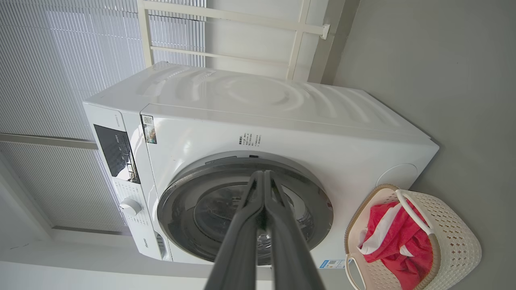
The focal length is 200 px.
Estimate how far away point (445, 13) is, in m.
0.488
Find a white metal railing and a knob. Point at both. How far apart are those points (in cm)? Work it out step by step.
White metal railing: pixel (300, 26), depth ≈ 110.1 cm
Knob: pixel (130, 206), depth ≈ 55.9 cm
Gap in the image plane ≈ 108.0 cm
Depth gap = 110.1 - 55.9 = 54.2 cm
Distance = sqrt(gap in the image plane^2 + depth gap^2) = sqrt(108.0^2 + 54.2^2) = 120.8 cm
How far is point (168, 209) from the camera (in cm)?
51.1
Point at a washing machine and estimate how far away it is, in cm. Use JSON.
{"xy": [196, 126], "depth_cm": 42.6}
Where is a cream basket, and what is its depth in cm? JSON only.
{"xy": [456, 245], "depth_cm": 34.5}
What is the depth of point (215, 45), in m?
1.249
